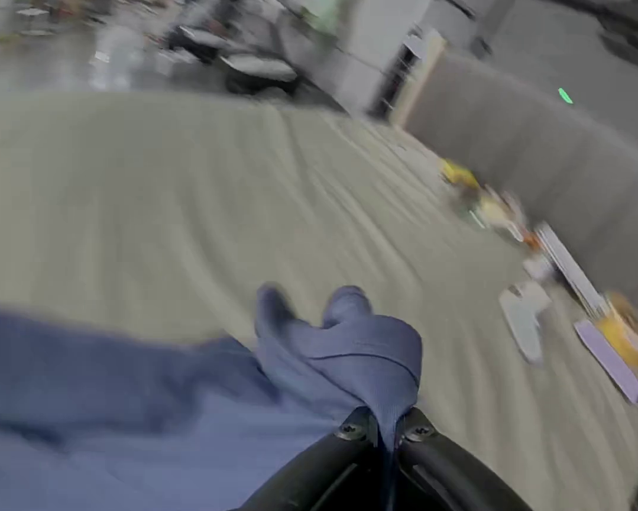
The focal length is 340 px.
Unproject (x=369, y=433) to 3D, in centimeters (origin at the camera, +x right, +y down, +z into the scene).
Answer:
(1.3, 5.2, 8.9)

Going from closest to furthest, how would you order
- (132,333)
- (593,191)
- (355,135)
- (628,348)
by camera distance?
(132,333) → (628,348) → (593,191) → (355,135)

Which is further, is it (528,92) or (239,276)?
(528,92)

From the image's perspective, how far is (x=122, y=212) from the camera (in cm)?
33.7

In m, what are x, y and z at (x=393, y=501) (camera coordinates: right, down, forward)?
(0.018, 0.073, 0.080)

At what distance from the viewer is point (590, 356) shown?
14.93 inches

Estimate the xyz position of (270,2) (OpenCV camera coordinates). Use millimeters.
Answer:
(-474, -1930, 2140)

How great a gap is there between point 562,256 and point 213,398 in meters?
0.677

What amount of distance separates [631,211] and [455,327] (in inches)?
20.46

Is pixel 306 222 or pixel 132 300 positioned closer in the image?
pixel 132 300

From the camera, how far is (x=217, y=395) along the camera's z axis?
0.189 metres

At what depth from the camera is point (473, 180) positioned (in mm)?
721

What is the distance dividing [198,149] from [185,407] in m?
0.417

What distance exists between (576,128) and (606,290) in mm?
373

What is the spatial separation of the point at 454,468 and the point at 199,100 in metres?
0.806

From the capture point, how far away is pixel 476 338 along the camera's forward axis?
0.346 m

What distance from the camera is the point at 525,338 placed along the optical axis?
368mm

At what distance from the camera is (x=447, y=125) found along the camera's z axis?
853mm

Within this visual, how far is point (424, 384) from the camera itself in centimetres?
27.8

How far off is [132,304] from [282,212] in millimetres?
225

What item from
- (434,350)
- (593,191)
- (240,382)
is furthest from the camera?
(593,191)

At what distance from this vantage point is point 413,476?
73 millimetres
